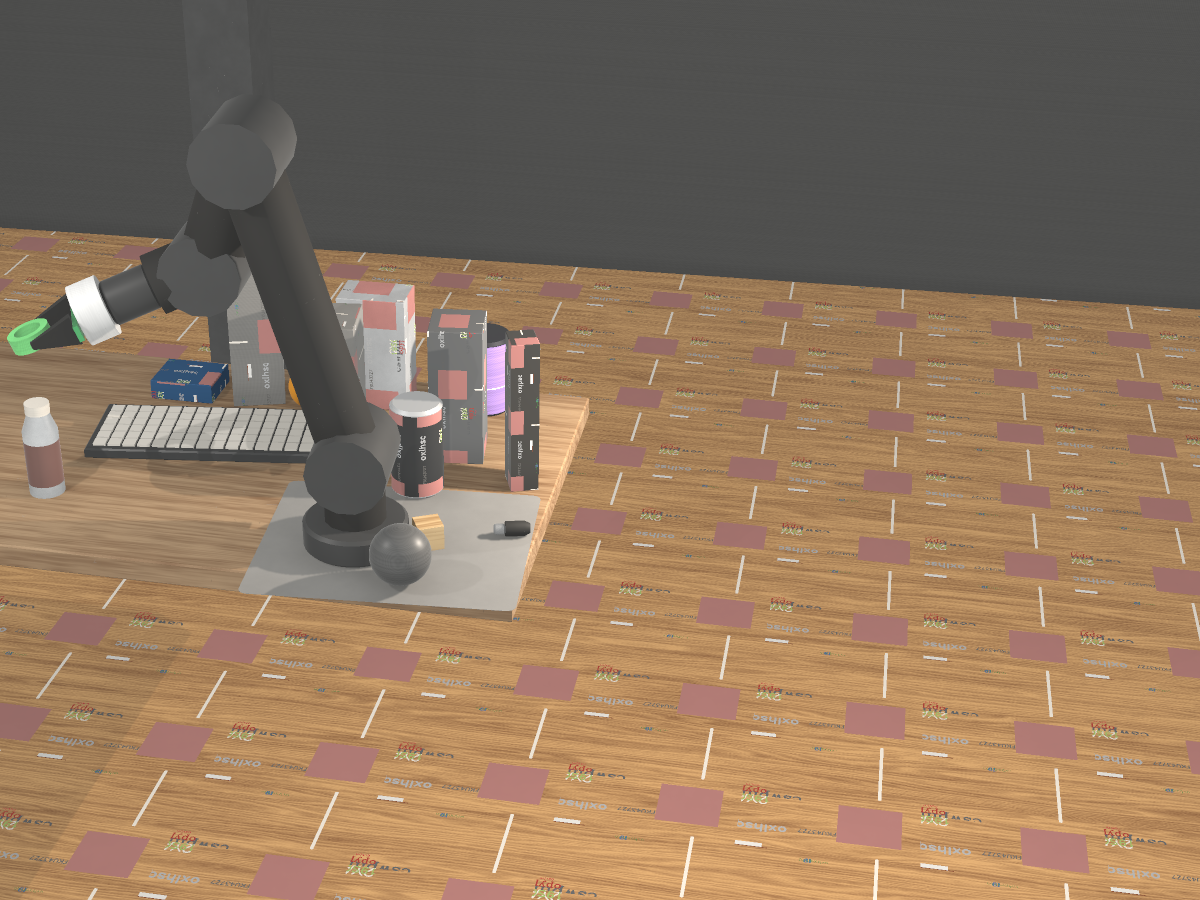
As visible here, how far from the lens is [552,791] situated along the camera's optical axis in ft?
10.406

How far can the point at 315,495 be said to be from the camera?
213.9 cm

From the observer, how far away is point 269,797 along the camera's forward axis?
3.139m

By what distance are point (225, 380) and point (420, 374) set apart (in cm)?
201.7

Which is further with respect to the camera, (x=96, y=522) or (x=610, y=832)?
(x=610, y=832)

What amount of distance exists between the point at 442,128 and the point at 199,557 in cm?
307.1

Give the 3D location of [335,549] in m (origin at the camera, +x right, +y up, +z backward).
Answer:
(-0.308, -0.116, -2.160)

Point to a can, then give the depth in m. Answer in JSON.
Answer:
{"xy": [418, 445], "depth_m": 2.280}

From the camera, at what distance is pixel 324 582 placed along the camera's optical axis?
2144mm

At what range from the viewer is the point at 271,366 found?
251.3cm

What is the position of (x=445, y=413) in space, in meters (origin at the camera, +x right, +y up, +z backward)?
(-0.197, 0.047, -2.371)

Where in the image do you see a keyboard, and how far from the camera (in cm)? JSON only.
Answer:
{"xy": [201, 434], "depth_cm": 242.2}

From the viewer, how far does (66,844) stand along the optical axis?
9.909 feet

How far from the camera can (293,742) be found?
10.741 ft

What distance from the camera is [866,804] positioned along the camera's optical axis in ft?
10.375

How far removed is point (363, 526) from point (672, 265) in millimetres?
3116

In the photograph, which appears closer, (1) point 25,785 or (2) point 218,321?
(1) point 25,785

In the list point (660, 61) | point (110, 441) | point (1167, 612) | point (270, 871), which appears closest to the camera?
point (110, 441)

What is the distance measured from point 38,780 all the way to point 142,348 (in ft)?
5.716
